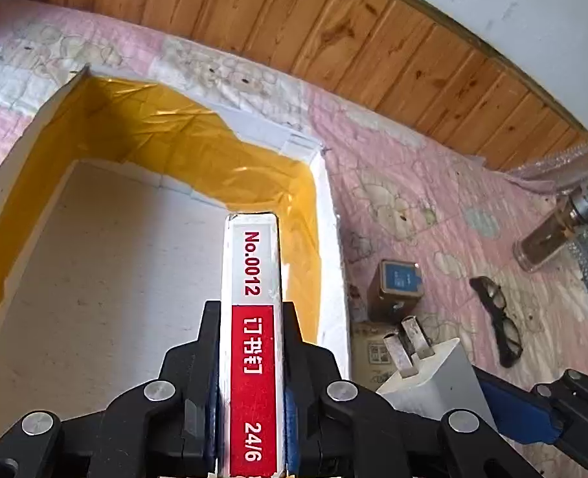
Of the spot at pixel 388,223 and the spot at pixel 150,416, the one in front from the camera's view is the spot at pixel 150,416.
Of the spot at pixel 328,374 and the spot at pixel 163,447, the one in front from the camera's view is the spot at pixel 163,447.
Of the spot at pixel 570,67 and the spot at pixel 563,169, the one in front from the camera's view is the spot at pixel 570,67.
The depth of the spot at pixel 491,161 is 81.0 cm.
